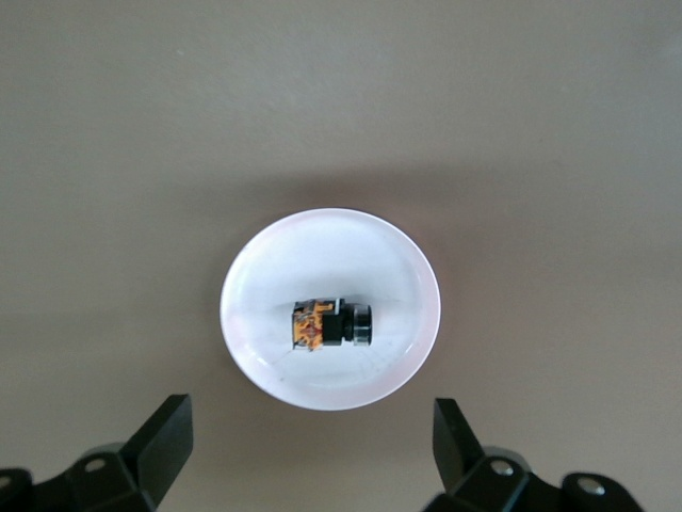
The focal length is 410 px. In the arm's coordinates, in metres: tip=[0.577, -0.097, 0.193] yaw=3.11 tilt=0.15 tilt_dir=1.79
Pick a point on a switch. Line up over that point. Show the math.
Switch: at (327, 324)
Where the gripper would land: (320, 269)
Offset right in the image ~ 0.005 m
Offset up in the image ~ -0.039 m
Image right, in the arm's axes = (cos(yaw), sin(yaw)) = (cos(3.11), sin(3.11)) = (-1.000, 0.032)
Image up, in the arm's axes = (-sin(yaw), cos(yaw)) = (-0.032, -1.000)
Move = offset right * image right + offset up * image up = 0.005 * (-1.000, 0.032) + (-0.039) * (-0.032, -1.000) = (-0.004, 0.039) m
New position = tip + move = (0.577, -0.097) + (-0.004, 0.039) = (0.573, -0.058) m
Length of the move = sqrt((-0.004)**2 + 0.039**2) = 0.039 m
Lined up to begin with (within 0.02 m)? 0.039 >= 0.02, so no
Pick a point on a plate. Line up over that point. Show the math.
Plate: at (321, 251)
Where the gripper would land: (320, 269)
Offset right in the image ~ 0.001 m
Offset up in the image ~ 0.017 m
Image right, in the arm's axes = (cos(yaw), sin(yaw)) = (cos(3.11), sin(3.11)) = (-1.000, 0.032)
Image up, in the arm's axes = (-sin(yaw), cos(yaw)) = (-0.032, -1.000)
Move = offset right * image right + offset up * image up = 0.001 * (-1.000, 0.032) + 0.017 * (-0.032, -1.000) = (-0.002, -0.017) m
New position = tip + move = (0.577, -0.097) + (-0.002, -0.017) = (0.575, -0.114) m
Length of the move = sqrt((-0.002)**2 + (-0.017)**2) = 0.017 m
Lined up to begin with (within 0.02 m)? 0.017 < 0.02, so yes
